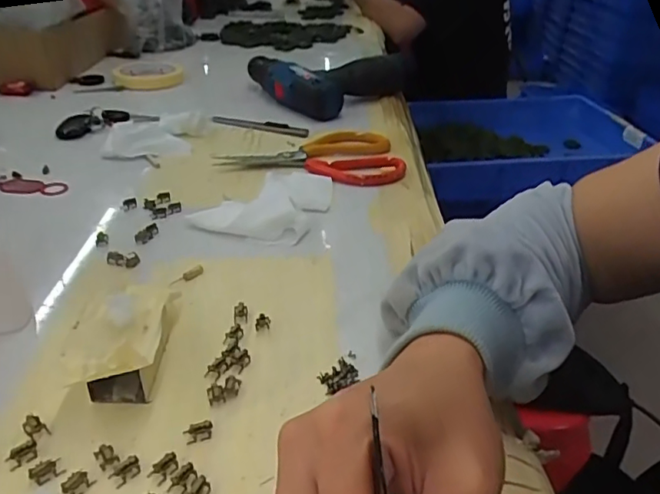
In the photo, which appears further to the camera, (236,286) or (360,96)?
(360,96)

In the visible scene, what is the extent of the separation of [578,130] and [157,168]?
3.399ft

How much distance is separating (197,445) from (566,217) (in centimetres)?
27.5

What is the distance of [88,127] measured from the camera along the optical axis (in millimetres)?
663

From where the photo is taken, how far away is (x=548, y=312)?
288mm

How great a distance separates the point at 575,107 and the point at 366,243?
1068mm

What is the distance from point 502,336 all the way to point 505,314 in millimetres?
12

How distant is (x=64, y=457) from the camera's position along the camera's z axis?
0.914 feet

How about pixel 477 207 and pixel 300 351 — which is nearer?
pixel 300 351

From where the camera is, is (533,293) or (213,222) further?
(213,222)

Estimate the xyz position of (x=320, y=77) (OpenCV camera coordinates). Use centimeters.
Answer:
(-1.3, -21.5, 71.1)

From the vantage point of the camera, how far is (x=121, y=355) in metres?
0.281

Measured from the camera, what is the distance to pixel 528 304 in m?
0.289

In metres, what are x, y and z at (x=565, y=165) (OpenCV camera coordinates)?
(0.459, -0.160, 1.099)

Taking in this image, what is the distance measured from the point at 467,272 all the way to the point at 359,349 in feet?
0.301

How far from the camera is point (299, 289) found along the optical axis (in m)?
0.409

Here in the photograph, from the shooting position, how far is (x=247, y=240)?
1.487 feet

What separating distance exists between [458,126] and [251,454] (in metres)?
1.068

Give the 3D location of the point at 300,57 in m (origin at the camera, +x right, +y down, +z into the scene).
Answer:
(-0.052, -0.340, 1.010)

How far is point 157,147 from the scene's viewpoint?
598mm

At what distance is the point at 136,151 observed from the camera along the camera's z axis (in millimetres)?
590

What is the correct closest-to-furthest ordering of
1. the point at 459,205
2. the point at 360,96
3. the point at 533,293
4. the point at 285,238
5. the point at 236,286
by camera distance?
the point at 533,293 < the point at 236,286 < the point at 285,238 < the point at 360,96 < the point at 459,205

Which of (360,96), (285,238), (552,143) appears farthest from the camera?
(552,143)
